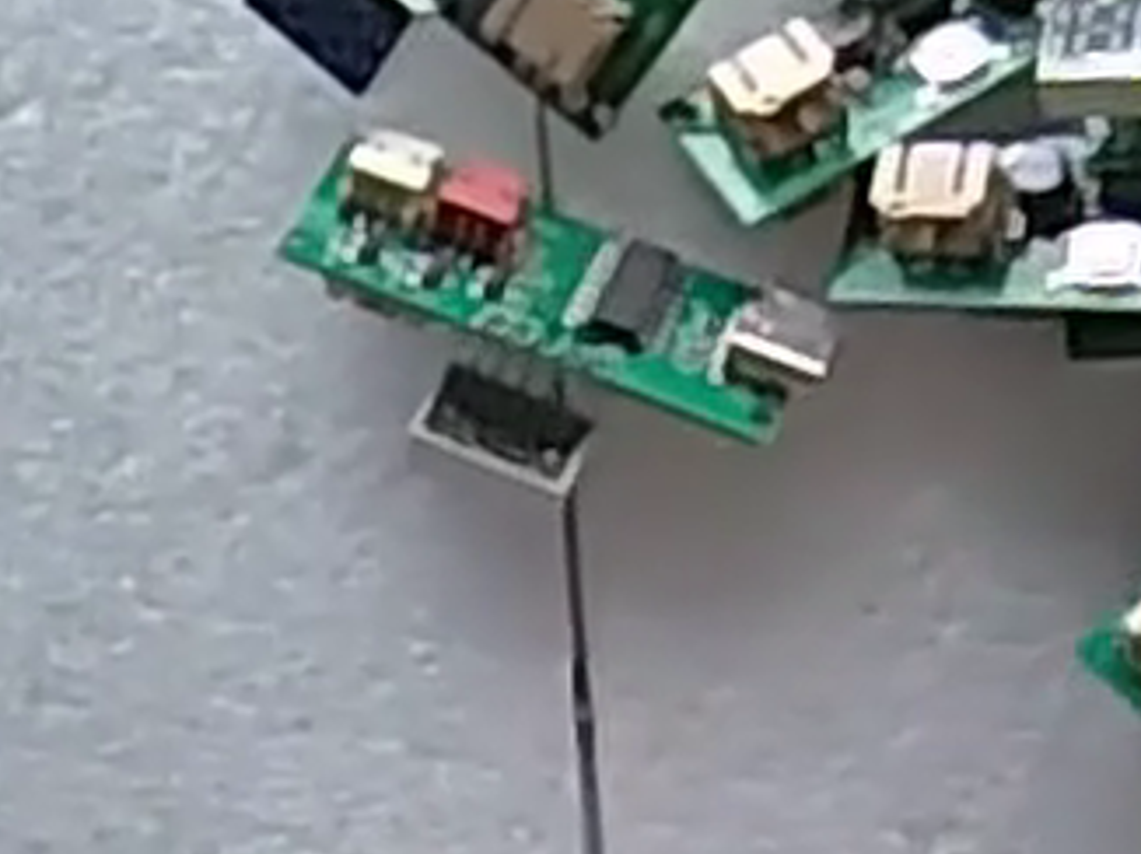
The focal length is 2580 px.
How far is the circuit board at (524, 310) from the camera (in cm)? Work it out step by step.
Opposite edges: (292, 222), (773, 436)
Physical size ≈ 3.9 cm
Size in the image = √((773 − 292)² + (436 − 222)²) = 526 px
Distance = focal length × physical size / size in the image = 2580 × 3.9 / 526 = 19.1 cm
